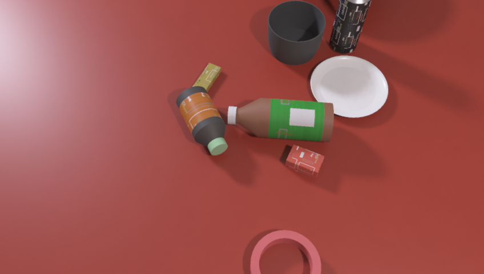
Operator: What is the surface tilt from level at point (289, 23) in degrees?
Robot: 81°
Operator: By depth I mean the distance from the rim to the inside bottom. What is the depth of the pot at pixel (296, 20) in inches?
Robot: 2.5 in
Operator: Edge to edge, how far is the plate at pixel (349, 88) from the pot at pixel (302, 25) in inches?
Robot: 0.8 in
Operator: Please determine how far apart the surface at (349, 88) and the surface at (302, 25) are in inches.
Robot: 6.5 in
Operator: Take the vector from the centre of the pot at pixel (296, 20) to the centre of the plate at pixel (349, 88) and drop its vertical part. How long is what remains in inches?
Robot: 5.5 in
